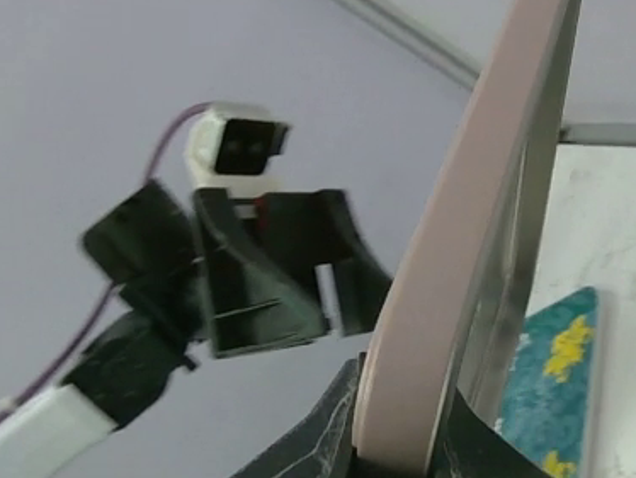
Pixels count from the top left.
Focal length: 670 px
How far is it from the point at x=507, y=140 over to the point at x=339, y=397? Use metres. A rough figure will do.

Approx. 0.05 metres

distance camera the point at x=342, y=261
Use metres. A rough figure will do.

Approx. 0.42 metres

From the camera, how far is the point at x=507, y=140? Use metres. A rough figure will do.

Approx. 0.11 metres

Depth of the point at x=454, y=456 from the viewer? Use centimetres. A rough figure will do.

Approx. 8 centimetres

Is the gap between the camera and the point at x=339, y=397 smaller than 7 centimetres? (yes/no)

No

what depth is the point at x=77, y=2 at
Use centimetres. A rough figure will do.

Approx. 79 centimetres

